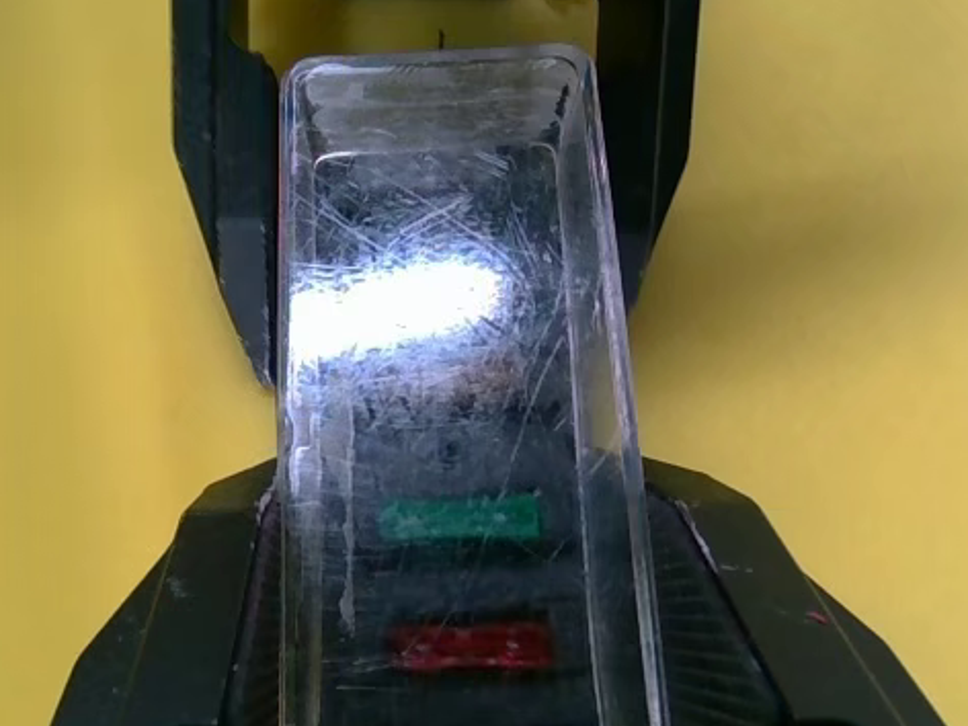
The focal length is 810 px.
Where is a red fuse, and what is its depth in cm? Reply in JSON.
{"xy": [427, 649], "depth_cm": 8.8}
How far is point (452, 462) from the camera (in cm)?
9.2
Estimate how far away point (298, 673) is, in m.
0.087
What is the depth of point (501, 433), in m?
0.093
